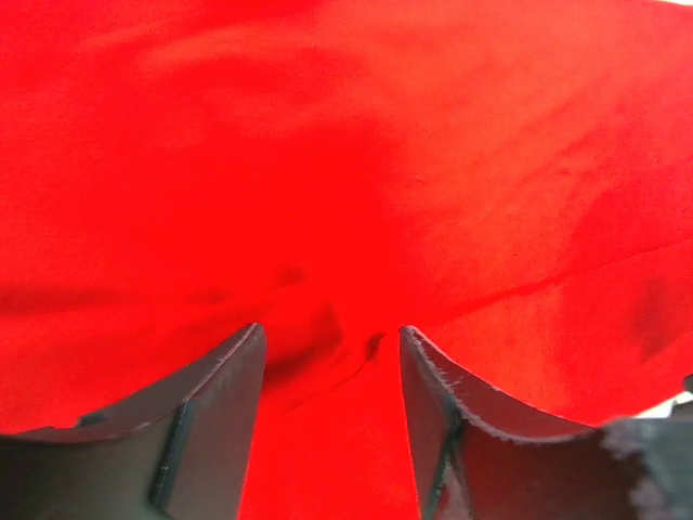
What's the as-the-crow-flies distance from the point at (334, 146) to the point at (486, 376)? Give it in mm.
172 mm
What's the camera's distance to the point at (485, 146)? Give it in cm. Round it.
25 cm
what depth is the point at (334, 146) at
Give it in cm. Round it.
21 cm
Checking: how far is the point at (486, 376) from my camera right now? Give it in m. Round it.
0.27 m
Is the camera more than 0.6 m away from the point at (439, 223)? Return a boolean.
False
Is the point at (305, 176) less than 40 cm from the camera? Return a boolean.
True
